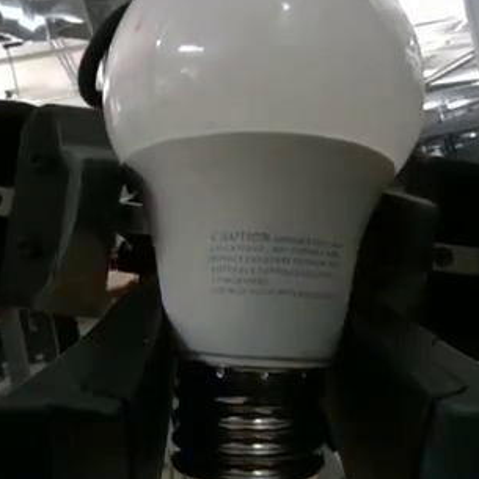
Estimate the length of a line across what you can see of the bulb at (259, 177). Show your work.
Real span ≈ 4.9 cm
Endpoints: (144, 202), (413, 144)
Span in pixels = √((413 − 144)² + (202 − 144)²) = 275 px
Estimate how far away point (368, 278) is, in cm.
11.3
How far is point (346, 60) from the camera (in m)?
0.080
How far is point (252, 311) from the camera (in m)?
0.080
